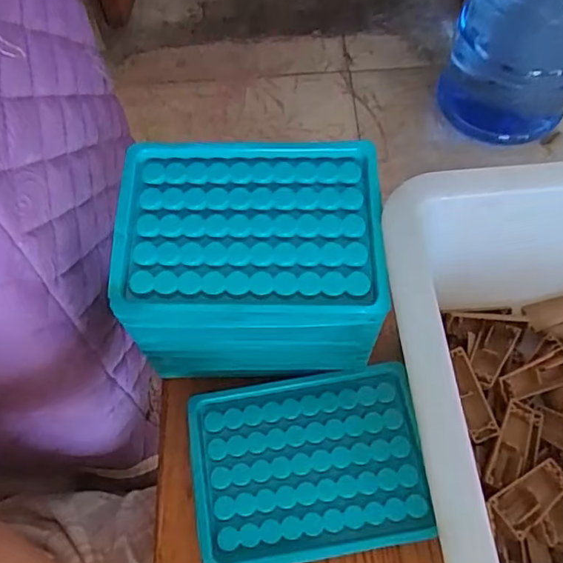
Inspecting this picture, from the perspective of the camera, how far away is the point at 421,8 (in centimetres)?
118.7

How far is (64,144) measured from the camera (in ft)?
0.957

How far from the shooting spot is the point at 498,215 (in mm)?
290

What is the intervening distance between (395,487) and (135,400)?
210 millimetres

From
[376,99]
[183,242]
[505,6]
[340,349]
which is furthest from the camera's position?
[376,99]

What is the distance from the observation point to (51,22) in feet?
0.908

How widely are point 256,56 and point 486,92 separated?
0.473 m

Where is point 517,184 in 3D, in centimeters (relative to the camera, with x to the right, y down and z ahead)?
(11.4, -4.7, 27.6)

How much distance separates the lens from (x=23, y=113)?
250 mm

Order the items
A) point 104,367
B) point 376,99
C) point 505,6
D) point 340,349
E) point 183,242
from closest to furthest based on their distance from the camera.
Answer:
point 183,242 < point 340,349 < point 104,367 < point 505,6 < point 376,99

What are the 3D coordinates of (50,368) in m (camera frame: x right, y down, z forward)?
(-0.132, 0.049, 0.314)

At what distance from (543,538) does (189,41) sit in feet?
3.878

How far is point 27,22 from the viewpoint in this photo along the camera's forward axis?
9.83 inches

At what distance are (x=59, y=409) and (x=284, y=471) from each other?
145 millimetres

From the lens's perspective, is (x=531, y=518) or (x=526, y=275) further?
(x=526, y=275)

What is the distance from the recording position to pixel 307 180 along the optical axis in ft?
0.945

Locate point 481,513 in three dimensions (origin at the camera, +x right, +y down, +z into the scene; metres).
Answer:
(0.095, 0.110, 0.278)

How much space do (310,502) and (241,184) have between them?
179 millimetres

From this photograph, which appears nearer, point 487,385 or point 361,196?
point 361,196

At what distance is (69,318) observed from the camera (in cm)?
30.6

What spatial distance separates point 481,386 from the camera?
33.0cm

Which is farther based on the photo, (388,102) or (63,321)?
(388,102)

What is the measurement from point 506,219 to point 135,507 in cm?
32.2
